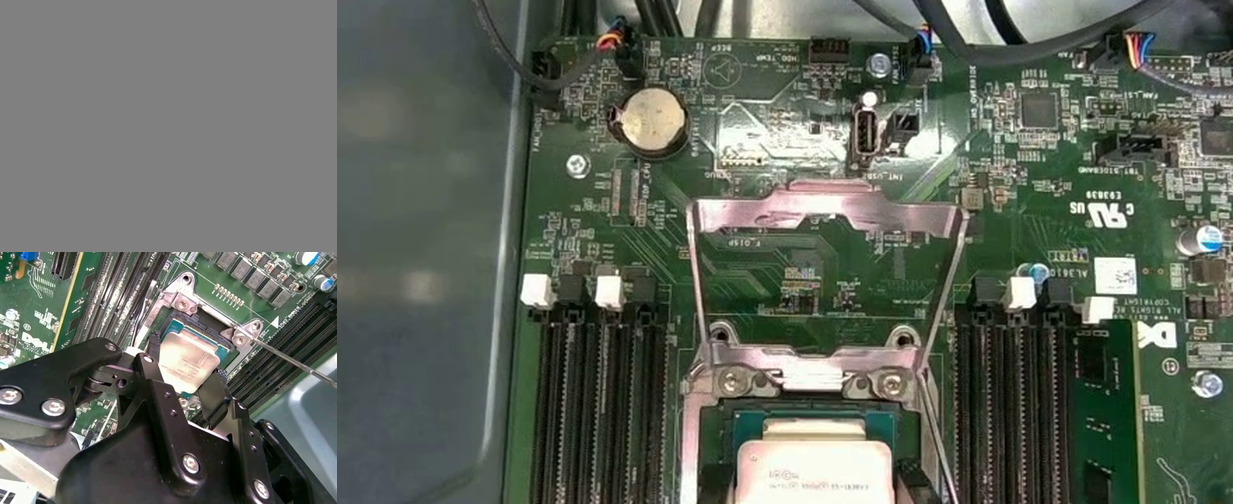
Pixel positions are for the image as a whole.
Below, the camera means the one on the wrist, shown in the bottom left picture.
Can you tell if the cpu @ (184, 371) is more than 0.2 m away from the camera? no
